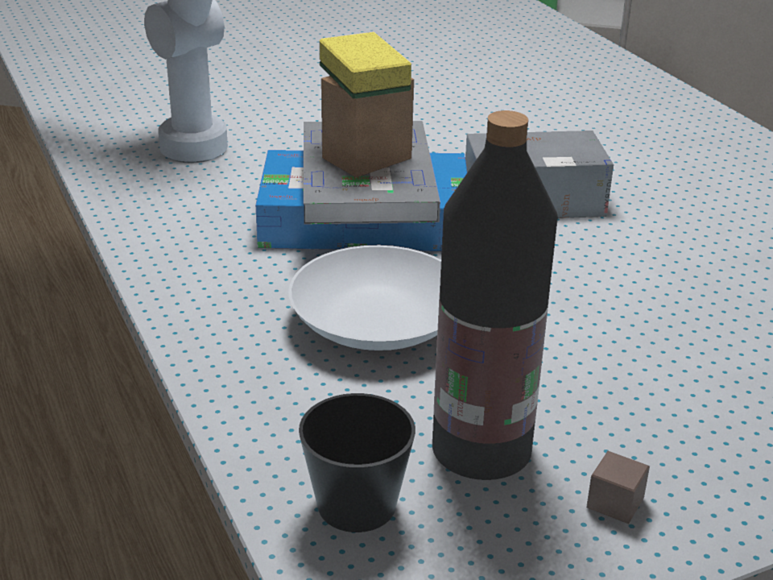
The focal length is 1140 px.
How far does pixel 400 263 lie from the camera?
1214 mm

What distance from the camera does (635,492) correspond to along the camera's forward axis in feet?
2.974

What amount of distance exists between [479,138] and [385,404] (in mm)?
546

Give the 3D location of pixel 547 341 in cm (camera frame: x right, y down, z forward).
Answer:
(16.1, 5.2, 113.9)

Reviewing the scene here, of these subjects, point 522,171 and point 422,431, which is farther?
point 422,431

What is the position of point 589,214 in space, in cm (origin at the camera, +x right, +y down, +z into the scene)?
(24.3, -9.0, 136.1)

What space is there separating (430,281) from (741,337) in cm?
32.1

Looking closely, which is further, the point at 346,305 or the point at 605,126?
the point at 605,126

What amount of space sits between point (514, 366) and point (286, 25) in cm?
117.4

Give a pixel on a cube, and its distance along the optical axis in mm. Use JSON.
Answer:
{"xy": [617, 486], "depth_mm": 907}

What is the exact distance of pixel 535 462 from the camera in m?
0.983

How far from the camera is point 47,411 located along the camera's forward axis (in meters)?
2.537

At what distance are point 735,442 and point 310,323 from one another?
405 mm

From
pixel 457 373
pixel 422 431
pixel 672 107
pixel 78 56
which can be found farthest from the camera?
pixel 78 56

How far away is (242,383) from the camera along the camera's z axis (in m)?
1.071

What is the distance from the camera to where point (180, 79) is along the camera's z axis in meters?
1.426

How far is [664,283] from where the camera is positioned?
1.237 meters

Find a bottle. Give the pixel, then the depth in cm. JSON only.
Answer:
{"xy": [493, 308], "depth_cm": 87.1}

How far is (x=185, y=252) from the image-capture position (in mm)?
1277
